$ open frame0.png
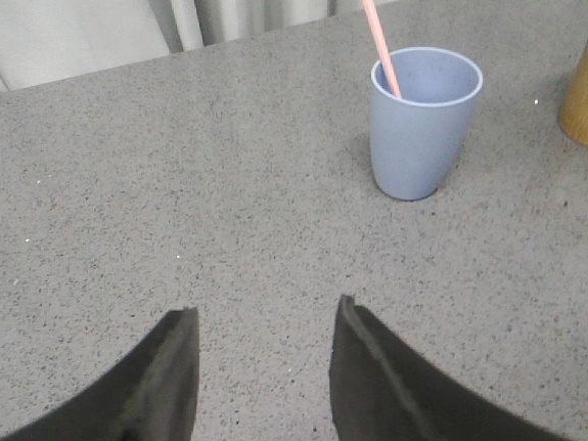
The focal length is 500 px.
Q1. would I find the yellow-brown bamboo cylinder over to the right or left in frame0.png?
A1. Right.

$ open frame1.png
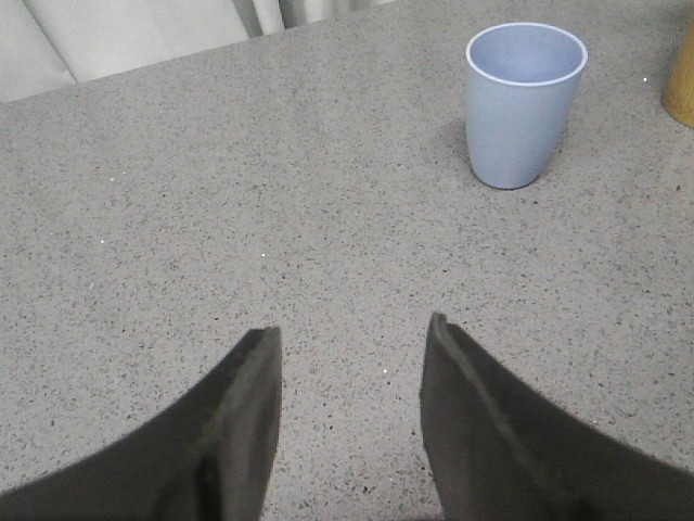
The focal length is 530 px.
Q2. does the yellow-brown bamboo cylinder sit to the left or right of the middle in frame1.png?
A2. Right.

